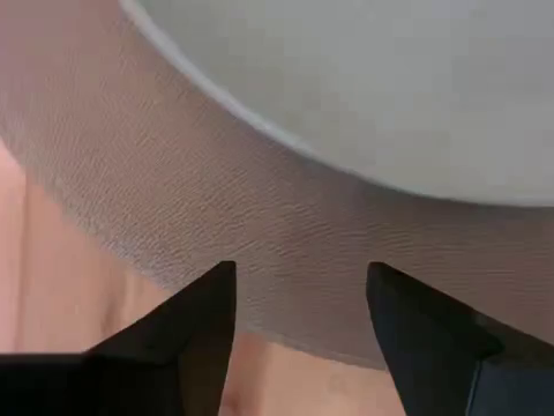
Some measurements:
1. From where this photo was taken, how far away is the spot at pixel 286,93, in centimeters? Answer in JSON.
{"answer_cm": 11.7}
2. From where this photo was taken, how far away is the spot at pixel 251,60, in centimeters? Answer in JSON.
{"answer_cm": 11.6}
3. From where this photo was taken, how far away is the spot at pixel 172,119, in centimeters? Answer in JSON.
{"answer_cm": 12.2}
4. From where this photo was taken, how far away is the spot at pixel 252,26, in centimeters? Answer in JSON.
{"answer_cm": 11.6}
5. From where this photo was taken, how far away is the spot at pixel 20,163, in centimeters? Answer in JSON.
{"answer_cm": 12.7}
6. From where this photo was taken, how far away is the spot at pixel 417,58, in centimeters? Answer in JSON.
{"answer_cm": 11.5}
